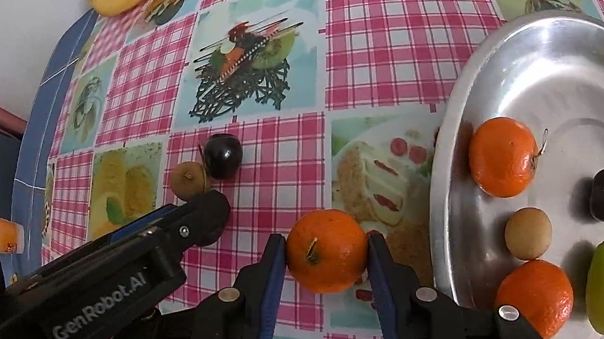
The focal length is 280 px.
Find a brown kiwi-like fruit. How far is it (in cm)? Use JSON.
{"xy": [188, 178], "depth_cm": 15.3}
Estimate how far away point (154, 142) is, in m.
0.20
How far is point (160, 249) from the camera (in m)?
0.07
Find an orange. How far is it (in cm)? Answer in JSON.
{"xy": [325, 242], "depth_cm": 11.3}
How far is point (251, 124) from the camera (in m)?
0.17
